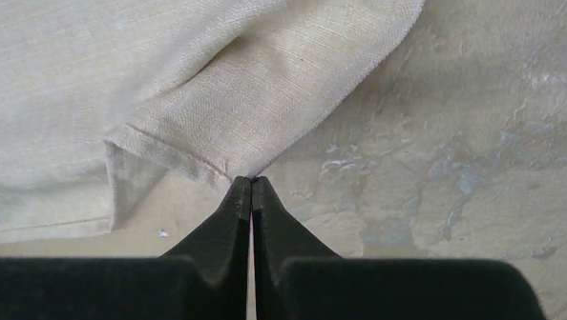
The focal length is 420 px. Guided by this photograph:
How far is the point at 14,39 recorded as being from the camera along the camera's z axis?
0.637ft

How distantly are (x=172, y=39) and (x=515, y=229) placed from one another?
0.177 m

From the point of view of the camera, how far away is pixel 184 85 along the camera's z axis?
17.7cm

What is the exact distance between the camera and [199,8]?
17.2cm

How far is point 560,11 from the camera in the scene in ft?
0.497

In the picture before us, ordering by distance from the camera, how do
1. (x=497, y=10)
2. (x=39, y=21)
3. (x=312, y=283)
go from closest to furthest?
(x=312, y=283), (x=497, y=10), (x=39, y=21)

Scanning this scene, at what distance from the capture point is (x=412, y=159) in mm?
188

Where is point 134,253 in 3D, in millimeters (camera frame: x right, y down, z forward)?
(-91, 57, 247)

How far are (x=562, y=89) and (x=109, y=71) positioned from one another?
0.636 ft

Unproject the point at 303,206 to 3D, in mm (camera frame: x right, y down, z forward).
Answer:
(9, 23, 209)

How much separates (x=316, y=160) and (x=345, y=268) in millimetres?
162

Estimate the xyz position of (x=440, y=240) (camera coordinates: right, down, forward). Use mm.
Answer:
(74, 38, 204)

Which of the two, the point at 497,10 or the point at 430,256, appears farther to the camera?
the point at 430,256

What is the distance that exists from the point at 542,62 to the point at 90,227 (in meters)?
0.243

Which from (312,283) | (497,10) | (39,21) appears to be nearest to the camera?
(312,283)

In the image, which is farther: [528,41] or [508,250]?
[508,250]

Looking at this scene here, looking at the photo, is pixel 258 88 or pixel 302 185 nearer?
pixel 258 88

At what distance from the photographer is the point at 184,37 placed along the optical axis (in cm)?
17.9

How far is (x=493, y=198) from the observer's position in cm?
19.0

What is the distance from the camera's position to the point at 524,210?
190 mm

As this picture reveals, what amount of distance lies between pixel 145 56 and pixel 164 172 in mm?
61

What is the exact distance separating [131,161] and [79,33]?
0.217 feet

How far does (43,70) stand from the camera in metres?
0.200
